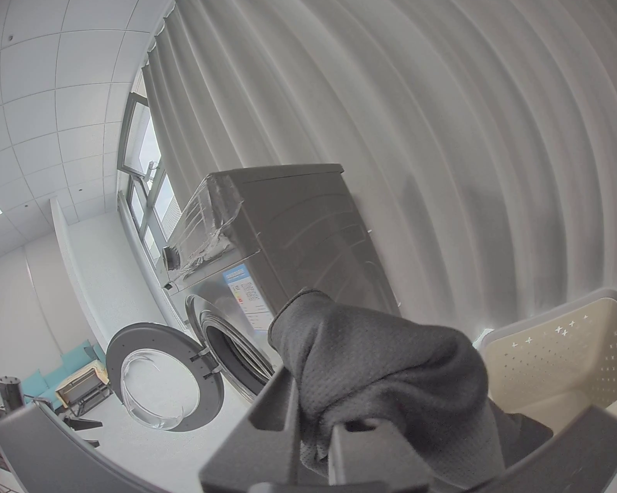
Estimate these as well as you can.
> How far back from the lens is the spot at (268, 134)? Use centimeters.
74.8 cm
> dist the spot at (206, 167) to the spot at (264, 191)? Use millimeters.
1015 mm
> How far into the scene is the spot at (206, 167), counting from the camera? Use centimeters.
107.1 cm
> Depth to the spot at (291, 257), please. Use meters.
0.302 m
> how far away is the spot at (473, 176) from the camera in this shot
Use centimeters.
49.8 cm
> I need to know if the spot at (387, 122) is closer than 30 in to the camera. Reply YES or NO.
YES
